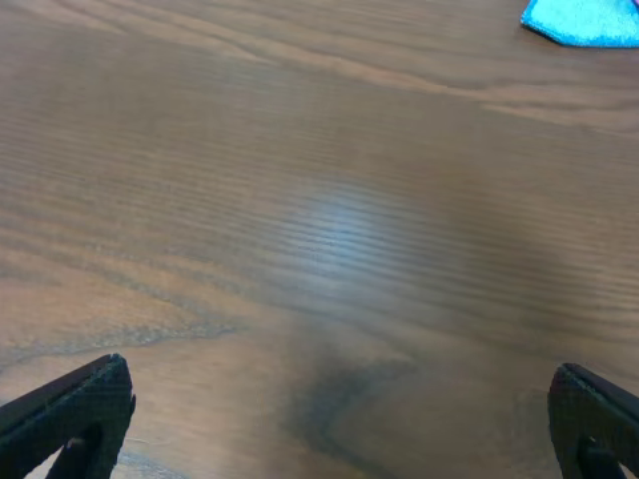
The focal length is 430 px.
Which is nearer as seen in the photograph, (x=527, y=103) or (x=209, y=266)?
(x=209, y=266)

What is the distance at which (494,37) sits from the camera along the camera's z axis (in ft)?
1.06

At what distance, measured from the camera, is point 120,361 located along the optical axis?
94 millimetres

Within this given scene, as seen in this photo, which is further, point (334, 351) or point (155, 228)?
point (155, 228)

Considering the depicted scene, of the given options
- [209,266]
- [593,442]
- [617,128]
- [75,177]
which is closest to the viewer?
[593,442]

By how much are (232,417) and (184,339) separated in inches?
1.58

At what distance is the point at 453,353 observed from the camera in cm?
19.7

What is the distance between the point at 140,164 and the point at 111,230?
4.4 centimetres

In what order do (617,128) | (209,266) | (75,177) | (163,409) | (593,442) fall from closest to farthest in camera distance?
(593,442)
(163,409)
(209,266)
(75,177)
(617,128)

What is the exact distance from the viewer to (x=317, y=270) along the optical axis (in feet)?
0.70

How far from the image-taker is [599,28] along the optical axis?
31.7cm

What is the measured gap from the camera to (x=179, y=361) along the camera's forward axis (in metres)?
0.19

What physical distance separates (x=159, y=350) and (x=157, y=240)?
0.06 metres

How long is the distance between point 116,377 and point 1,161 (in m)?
0.21

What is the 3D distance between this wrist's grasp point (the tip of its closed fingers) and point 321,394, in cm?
9.6

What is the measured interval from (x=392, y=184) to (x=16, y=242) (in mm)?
194

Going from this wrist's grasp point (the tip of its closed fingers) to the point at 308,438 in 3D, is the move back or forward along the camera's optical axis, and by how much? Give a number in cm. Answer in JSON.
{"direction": "forward", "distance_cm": 8.2}

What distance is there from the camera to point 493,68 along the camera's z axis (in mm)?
303

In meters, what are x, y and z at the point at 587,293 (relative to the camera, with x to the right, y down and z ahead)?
(0.139, 0.028, 0.217)

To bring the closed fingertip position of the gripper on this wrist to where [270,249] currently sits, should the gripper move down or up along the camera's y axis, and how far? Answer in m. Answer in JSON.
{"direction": "up", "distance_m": 0.029}

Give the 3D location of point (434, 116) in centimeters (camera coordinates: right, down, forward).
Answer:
(7.5, -7.9, 27.5)

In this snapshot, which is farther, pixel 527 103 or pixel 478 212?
pixel 527 103

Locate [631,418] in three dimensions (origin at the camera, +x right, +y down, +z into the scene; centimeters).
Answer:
(5.1, 2.9, 6.8)

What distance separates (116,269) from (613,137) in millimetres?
310

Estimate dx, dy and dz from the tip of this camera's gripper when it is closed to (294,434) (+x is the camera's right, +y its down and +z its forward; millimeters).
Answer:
(-14, 45, 82)

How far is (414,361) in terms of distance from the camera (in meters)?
0.19

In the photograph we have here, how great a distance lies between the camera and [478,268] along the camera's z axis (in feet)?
0.72
